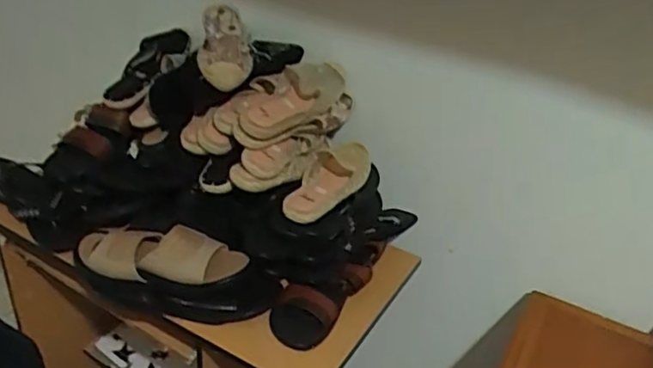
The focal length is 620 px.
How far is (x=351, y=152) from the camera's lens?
1065 millimetres

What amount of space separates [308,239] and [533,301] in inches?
18.24

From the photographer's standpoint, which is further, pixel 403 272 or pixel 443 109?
pixel 403 272

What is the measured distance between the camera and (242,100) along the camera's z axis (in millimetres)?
1041

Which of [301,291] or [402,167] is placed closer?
[301,291]

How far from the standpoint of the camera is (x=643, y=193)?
3.131 ft

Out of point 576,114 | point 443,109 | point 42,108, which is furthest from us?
point 42,108

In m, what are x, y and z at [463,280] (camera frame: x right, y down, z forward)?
(0.271, 0.191, 1.223)

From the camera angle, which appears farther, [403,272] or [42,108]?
[42,108]

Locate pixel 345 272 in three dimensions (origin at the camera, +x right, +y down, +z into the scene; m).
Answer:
(0.032, 0.148, 1.039)

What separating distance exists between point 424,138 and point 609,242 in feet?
1.15

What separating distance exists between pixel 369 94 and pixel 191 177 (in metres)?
0.34

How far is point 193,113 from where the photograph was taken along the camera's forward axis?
1.05 metres

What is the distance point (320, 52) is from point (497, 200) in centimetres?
40.8

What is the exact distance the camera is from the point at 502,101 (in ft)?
3.14

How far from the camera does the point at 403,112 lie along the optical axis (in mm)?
1075

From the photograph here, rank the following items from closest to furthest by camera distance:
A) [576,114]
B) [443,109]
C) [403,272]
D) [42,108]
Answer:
1. [576,114]
2. [443,109]
3. [403,272]
4. [42,108]

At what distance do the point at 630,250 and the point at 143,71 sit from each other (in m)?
0.89

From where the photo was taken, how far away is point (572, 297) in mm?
1115

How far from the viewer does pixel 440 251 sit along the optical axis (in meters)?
1.22

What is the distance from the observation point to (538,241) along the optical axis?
1104 mm

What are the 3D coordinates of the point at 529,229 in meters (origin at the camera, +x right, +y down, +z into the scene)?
(0.361, 0.080, 1.099)

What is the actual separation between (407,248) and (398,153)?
21.1cm
